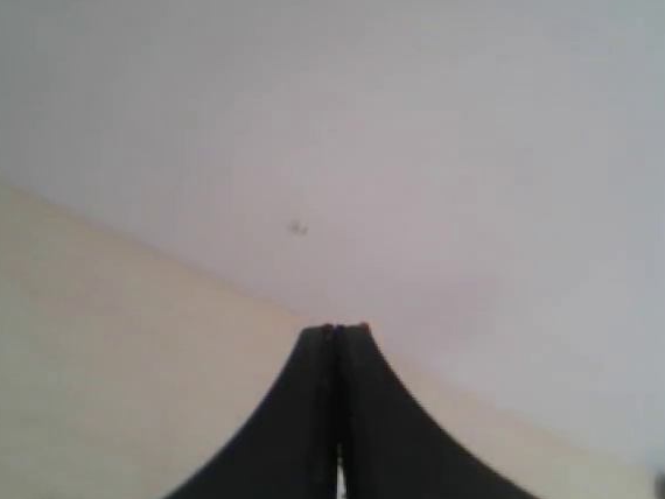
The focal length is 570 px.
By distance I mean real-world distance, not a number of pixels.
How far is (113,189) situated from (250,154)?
165mm

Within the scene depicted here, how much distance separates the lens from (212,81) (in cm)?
59.5

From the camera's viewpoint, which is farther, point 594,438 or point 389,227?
point 594,438

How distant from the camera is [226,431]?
553mm

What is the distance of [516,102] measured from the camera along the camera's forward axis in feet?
2.020

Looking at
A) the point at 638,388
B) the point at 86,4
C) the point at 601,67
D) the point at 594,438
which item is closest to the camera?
the point at 86,4

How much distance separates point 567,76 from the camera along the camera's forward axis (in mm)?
599

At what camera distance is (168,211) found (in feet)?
2.229

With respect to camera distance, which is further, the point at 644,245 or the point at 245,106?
the point at 644,245

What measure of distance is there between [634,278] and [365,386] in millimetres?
762

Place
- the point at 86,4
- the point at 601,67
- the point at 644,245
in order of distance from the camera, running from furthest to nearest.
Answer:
the point at 644,245
the point at 601,67
the point at 86,4

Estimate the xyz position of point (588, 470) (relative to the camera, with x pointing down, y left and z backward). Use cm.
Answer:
(33.2, -38.6, -90.0)

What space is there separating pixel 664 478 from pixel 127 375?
884 millimetres

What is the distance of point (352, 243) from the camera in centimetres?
71.4

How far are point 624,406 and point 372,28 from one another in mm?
674

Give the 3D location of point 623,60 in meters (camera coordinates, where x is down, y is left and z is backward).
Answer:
(-0.195, -0.299, -0.589)

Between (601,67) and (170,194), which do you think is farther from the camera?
(170,194)

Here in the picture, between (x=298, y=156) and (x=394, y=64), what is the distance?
0.485 feet

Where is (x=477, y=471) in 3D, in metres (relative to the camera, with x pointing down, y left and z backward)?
(0.026, -0.017, -0.069)

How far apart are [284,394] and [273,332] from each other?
2.082 ft

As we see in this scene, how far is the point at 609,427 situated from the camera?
90.3 centimetres

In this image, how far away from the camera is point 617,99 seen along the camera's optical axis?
0.615 m

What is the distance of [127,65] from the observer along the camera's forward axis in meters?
0.584
